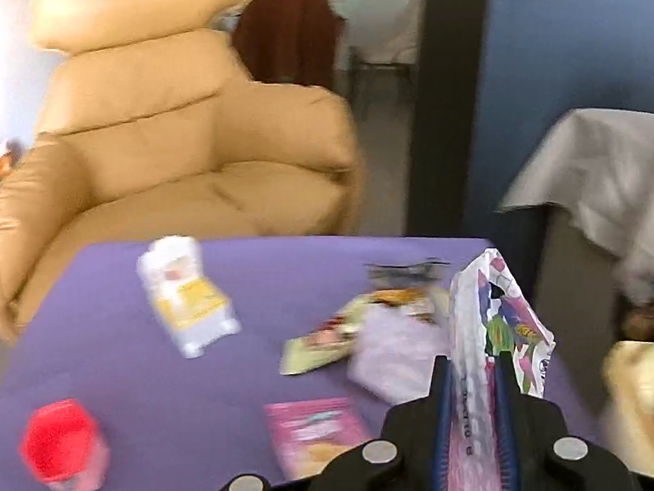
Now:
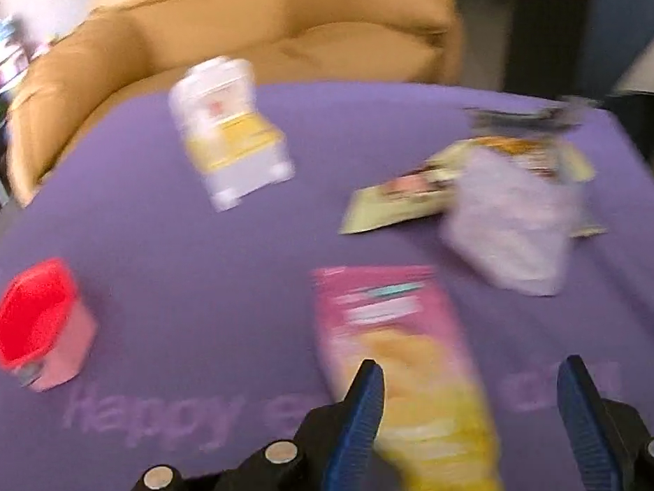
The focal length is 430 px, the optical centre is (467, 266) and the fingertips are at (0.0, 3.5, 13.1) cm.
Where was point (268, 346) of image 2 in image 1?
[243, 459]
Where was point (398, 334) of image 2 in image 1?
[329, 445]
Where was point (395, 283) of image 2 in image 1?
[324, 411]
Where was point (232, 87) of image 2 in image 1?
[184, 257]
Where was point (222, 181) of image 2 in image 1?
[187, 337]
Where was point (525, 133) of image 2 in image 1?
[409, 283]
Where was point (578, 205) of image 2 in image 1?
[449, 339]
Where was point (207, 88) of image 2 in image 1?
[166, 260]
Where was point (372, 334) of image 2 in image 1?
[312, 446]
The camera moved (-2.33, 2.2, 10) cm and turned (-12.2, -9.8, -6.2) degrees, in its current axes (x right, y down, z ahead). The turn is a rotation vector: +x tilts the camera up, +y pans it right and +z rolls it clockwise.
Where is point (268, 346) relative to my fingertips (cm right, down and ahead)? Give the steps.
In image 1: (243, 459)
Lens distortion: too large to triangulate
Estimated depth ≈ 18.7 cm
Right of the camera ≈ -9.5 cm
Down from the camera ≈ 3.8 cm
Offset = (right, down, depth) − fingertips = (-9.5, 3.8, 18.7) − (0.0, 3.5, 13.1) = (-9.5, 0.3, 5.6) cm
Between the fingers? no
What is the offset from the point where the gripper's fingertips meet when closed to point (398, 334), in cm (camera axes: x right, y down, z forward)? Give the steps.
In image 1: (329, 445)
Lens distortion: too large to triangulate
Estimated depth ≈ 18.6 cm
Right of the camera = (x − centre x) × depth / focal length = (398 − 467) × 18.6 / 430 = -3.0 cm
Down from the camera = (y − centre y) × depth / focal length = (334 − 266) × 18.6 / 430 = 2.9 cm
Offset = (right, down, depth) − fingertips = (-3.0, 2.9, 18.6) − (0.0, 3.5, 13.1) = (-3.0, -0.6, 5.5) cm
Between the fingers? no
